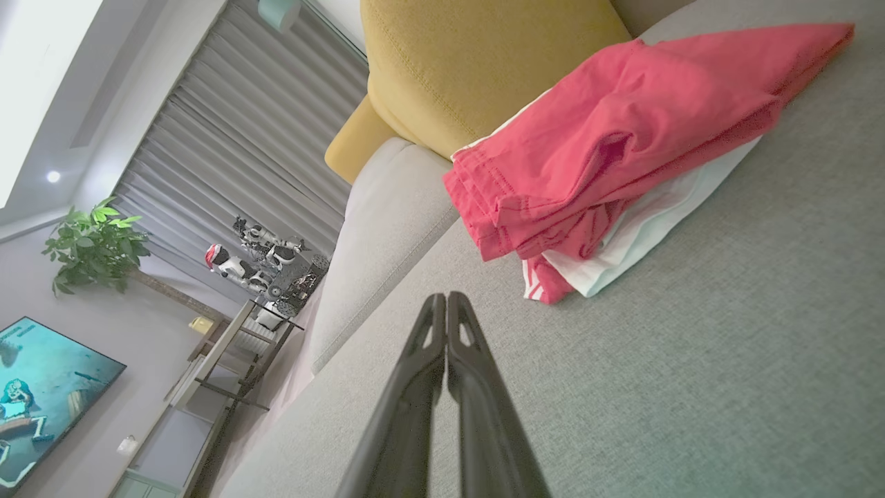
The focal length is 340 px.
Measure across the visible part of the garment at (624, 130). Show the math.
Actual span ~ 22.0 cm
Opposite edges: (478, 250), (749, 29)
Apparent span = sqrt((749 - 478)**2 + (250 - 29)**2) = 350 px
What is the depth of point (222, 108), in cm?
320.6
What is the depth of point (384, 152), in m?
2.203
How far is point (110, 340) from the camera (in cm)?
253.5
